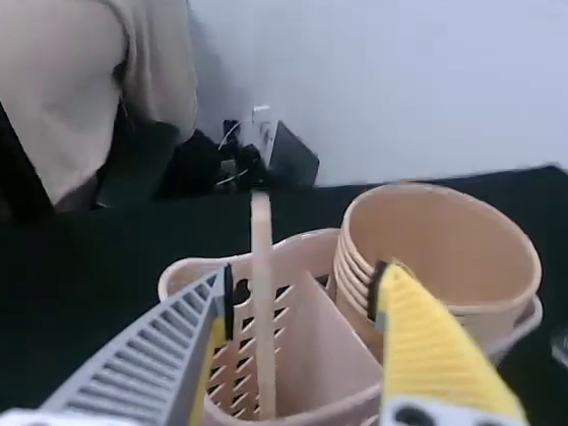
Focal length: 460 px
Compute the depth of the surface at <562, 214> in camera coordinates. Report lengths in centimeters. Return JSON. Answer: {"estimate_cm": 54.0}
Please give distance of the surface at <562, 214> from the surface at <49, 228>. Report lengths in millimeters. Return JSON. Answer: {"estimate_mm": 542}
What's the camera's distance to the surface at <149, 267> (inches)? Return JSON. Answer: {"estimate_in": 14.8}
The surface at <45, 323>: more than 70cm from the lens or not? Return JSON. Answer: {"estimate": false}
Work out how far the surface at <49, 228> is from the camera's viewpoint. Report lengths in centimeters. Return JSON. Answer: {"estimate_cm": 38.9}
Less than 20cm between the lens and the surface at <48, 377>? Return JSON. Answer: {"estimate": false}
